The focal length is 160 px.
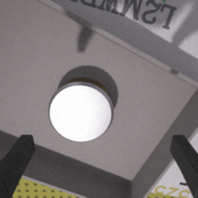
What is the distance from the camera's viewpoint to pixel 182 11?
0.204 metres

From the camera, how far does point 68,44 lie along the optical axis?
0.214 metres

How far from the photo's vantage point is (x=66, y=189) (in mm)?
237

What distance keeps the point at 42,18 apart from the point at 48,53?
0.137 ft

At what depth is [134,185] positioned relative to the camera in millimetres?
276

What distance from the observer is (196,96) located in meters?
0.229

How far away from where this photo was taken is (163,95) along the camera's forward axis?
0.780ft

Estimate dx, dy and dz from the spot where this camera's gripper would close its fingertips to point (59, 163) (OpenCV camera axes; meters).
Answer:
(-0.069, 0.075, 0.156)

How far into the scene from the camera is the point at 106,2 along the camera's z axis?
0.658 feet

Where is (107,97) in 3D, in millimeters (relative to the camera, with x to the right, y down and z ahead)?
(10, -2, 203)

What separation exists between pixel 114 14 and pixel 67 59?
0.083 metres

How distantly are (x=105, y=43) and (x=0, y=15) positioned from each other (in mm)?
132

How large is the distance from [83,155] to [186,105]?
18.0 centimetres

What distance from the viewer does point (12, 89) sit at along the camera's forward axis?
0.233 m

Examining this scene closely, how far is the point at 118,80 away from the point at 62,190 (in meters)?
0.175

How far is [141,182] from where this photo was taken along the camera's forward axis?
262mm

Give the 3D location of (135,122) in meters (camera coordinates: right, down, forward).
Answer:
(0.056, 0.036, 0.252)

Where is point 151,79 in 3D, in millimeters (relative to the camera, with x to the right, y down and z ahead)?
(75, -28, 230)

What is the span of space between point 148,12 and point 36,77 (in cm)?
17.0
